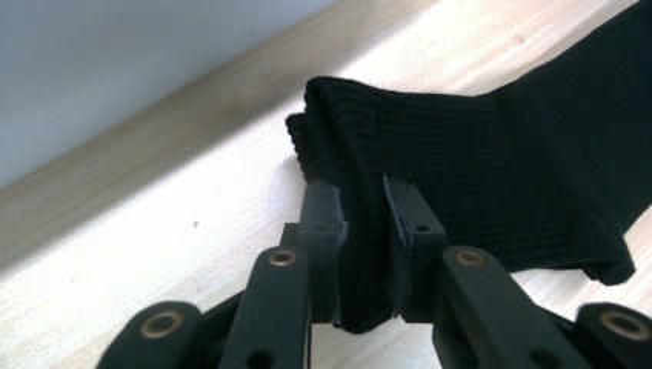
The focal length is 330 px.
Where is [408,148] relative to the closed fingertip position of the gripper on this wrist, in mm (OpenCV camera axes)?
(21, -20, 13)

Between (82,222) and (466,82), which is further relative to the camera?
(466,82)

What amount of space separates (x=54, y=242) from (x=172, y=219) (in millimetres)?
41

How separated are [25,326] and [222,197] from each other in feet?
0.253

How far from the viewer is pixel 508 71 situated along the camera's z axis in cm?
16.2

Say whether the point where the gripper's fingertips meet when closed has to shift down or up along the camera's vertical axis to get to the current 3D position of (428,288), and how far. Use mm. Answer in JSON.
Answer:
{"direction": "down", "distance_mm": 18}

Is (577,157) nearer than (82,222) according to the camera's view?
No

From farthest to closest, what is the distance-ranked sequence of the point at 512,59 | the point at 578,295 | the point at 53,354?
the point at 512,59
the point at 578,295
the point at 53,354

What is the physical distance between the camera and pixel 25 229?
117 mm

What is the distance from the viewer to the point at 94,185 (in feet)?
0.405

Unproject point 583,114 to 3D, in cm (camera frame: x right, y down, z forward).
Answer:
(12.4, -3.3, 15.8)

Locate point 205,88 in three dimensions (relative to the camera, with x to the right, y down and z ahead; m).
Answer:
(-0.049, -0.039, 0.137)

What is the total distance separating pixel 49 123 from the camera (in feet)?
0.335

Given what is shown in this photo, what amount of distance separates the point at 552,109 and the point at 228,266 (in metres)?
0.160

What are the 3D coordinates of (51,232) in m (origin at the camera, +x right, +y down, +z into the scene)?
(-0.098, 0.018, 0.118)

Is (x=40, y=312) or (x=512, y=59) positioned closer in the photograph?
(x=40, y=312)

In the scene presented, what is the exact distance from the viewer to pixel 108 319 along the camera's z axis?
116 mm

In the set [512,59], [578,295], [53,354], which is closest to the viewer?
[53,354]

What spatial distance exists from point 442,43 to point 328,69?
0.191 feet

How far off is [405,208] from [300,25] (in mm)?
104

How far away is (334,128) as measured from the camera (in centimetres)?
10.4

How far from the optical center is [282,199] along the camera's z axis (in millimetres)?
133

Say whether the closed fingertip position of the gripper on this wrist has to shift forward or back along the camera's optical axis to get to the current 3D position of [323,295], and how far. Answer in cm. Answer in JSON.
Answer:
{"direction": "back", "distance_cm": 3.7}

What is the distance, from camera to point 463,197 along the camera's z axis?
127mm

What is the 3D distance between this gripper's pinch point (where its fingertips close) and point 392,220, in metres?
0.027

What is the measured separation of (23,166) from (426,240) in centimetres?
13.3

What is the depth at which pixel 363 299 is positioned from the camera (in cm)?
9.2
